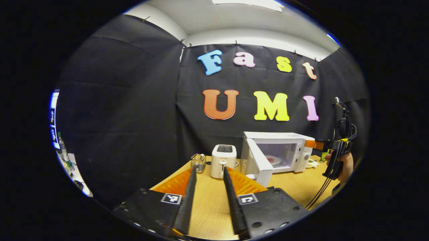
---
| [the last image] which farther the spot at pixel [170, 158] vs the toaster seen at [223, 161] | The spot at pixel [170, 158]. |
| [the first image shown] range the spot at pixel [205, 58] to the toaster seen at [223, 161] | 1.04 m. |
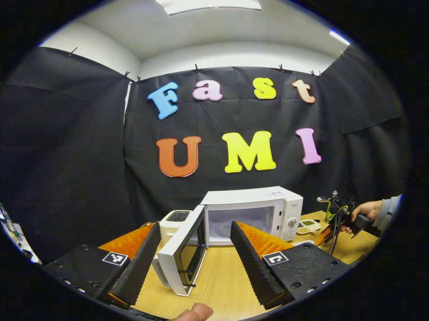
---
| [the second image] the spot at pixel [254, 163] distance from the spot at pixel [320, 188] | 0.56 m. |
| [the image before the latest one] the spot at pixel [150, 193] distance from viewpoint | 0.06 m. |
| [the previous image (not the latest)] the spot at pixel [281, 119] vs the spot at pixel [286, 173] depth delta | 0.35 m. |
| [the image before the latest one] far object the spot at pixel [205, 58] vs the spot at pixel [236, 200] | The spot at pixel [205, 58]. |
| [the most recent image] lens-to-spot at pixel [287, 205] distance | 0.45 m. |
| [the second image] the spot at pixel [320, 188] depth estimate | 0.81 m. |
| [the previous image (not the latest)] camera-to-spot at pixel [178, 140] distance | 0.90 m. |
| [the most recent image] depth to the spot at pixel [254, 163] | 0.88 m. |
